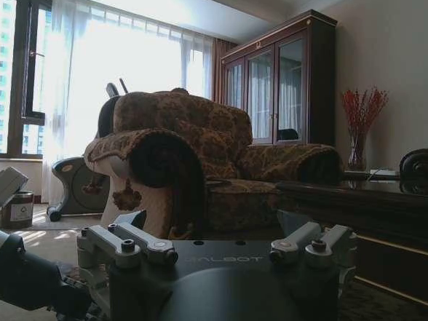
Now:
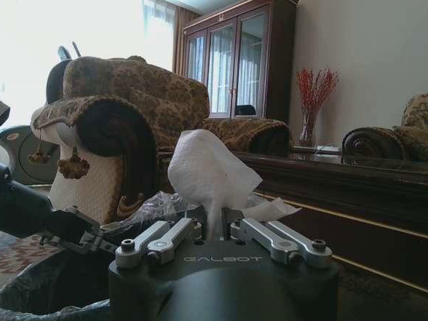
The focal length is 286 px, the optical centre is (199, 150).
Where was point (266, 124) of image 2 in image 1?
[314, 149]
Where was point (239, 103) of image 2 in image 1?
[280, 128]
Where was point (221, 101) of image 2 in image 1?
[262, 126]
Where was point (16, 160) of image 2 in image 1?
[69, 190]
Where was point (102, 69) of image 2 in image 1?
[149, 103]
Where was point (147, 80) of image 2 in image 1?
[190, 110]
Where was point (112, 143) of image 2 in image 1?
[162, 174]
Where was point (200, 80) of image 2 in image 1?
[240, 107]
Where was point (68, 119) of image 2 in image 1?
[121, 153]
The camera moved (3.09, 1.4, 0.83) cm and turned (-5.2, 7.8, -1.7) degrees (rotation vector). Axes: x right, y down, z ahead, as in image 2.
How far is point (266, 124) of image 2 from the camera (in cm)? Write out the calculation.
Match in image 1: (314, 149)
Lens distortion: small
Without the rotation = (314, 149) rotated by (5.2, -7.8, 1.7) degrees = (272, 126)
Disparity in x = 272 - 266 = 6 px, too small to triangulate
Depth ~ 148.1 cm
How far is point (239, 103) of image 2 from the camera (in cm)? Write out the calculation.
Match in image 1: (280, 128)
Lens distortion: small
Without the rotation = (280, 128) rotated by (5.2, -7.8, 1.7) degrees = (241, 104)
Disparity in x = 241 - 239 = 2 px, too small to triangulate
Depth ~ 308.9 cm
